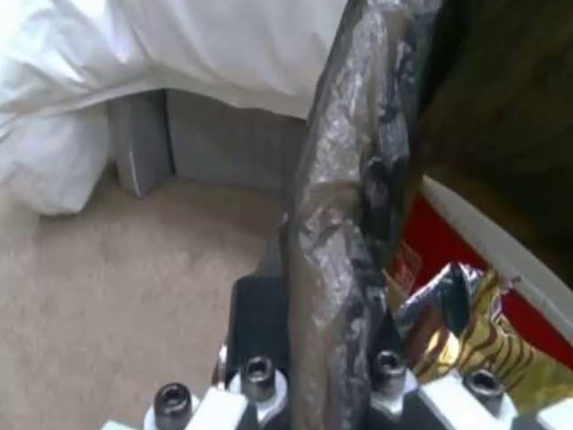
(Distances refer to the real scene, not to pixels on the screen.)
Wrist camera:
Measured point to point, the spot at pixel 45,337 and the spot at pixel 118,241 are 0.183 meters apart.
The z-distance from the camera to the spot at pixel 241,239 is 0.808 meters.
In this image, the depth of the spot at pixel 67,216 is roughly 0.807 meters.
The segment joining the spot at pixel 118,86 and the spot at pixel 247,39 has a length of 0.246 meters.
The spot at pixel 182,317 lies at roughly 0.696 meters from the camera.
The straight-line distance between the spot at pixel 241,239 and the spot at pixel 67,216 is 0.333 meters.
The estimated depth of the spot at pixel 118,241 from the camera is 0.783 meters.
